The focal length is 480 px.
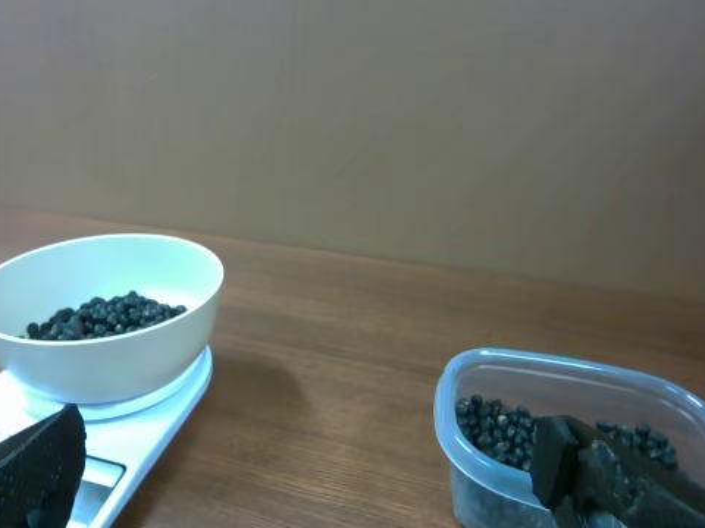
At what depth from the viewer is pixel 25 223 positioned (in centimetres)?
67.1

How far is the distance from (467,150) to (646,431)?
1.159ft

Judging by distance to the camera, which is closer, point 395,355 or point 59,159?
point 395,355

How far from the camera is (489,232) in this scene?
23.80 inches

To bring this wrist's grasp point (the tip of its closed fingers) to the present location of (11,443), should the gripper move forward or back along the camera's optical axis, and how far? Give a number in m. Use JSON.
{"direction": "back", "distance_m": 0.023}

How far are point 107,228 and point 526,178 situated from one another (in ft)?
1.885

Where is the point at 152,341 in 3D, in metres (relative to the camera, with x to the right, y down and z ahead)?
(-0.120, 0.046, 0.277)

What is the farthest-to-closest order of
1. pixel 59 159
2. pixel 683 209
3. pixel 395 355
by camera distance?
pixel 59 159 > pixel 683 209 > pixel 395 355

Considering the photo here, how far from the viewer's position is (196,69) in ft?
1.925

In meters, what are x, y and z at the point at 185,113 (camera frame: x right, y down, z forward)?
(-0.221, -0.199, 0.613)

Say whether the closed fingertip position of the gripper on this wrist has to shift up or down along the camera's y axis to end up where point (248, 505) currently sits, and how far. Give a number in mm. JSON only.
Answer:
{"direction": "down", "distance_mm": 115}

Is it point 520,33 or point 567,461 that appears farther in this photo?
point 520,33

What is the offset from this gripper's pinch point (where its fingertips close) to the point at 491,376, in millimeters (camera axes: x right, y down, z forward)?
(101, 42, 236)

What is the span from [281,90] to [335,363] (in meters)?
0.345

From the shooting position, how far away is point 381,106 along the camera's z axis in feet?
1.857

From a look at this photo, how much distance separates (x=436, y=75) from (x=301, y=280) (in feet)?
0.920

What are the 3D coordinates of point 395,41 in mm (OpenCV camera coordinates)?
(47, -248, 534)

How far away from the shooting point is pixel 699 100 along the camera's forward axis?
0.507m

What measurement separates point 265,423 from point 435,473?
0.415 ft

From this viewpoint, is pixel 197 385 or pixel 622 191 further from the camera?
pixel 622 191

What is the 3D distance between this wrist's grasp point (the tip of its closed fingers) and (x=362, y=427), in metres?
0.280

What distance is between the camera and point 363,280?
580 mm

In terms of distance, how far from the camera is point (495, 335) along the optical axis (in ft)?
1.614

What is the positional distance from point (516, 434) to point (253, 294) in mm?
314

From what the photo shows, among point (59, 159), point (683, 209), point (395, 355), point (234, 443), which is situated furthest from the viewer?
point (59, 159)

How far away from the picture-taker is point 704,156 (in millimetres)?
528

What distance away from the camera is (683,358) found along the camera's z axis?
0.480 metres
